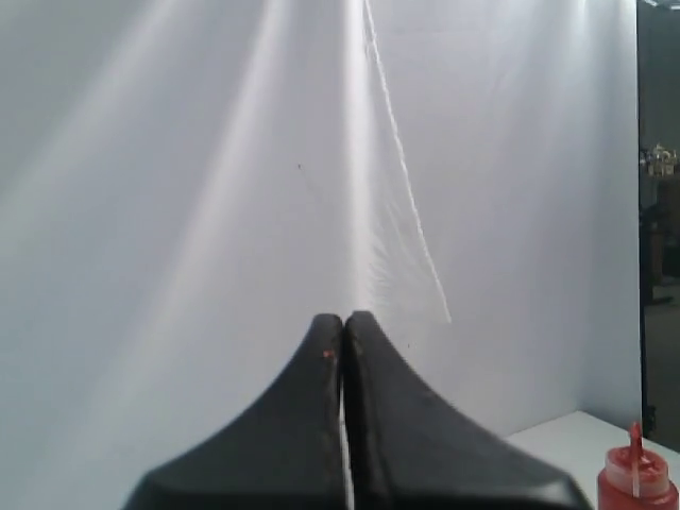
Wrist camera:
Please tell me the depth of the surface at (367, 272) as seen from the camera. A rough figure will do.
The range from the camera to the surface at (367, 272) is 70 centimeters.
Please tell me the depth of the surface at (154, 71) as seen from the camera. A rough figure will do.
The range from the camera to the surface at (154, 71) is 54 centimeters.
Please tell me the depth of the surface at (490, 414) as seen from the camera. A rough figure will do.
The range from the camera to the surface at (490, 414) is 84 centimeters.
